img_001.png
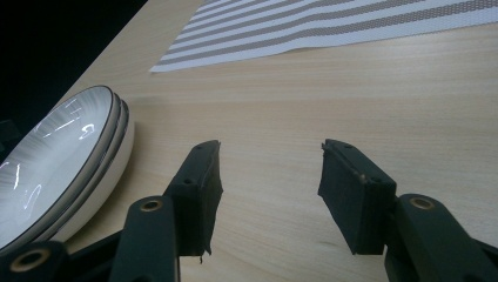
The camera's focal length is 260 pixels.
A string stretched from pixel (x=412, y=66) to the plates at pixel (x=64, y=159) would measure 35 centimeters.
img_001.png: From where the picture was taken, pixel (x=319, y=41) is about 22 centimeters away.
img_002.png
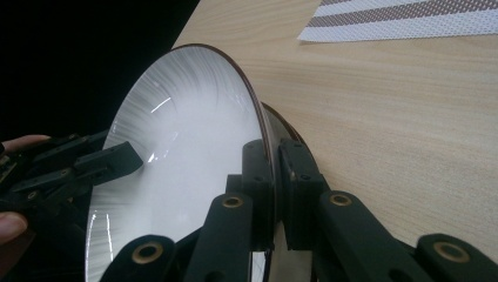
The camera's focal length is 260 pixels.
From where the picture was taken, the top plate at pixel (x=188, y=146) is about 20 centimeters away.
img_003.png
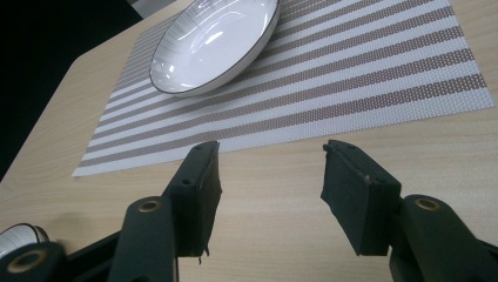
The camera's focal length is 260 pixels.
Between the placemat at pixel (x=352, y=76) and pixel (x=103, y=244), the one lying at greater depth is the placemat at pixel (x=352, y=76).
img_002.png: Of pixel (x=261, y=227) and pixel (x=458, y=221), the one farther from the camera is pixel (x=458, y=221).
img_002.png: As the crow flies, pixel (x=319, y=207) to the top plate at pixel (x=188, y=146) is 15 centimeters.
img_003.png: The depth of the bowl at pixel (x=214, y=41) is 33 centimeters.
